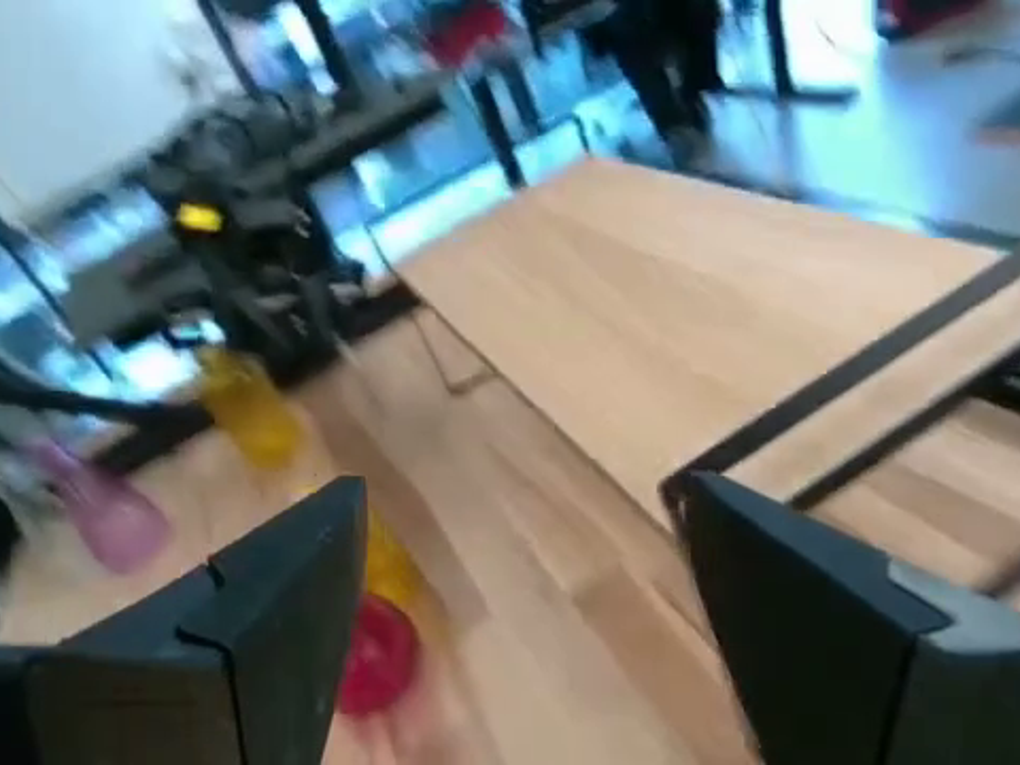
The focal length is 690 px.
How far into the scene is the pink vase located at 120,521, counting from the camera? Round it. 62 centimetres
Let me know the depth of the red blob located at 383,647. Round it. 39 centimetres
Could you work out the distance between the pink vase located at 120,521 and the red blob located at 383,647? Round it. 35 centimetres
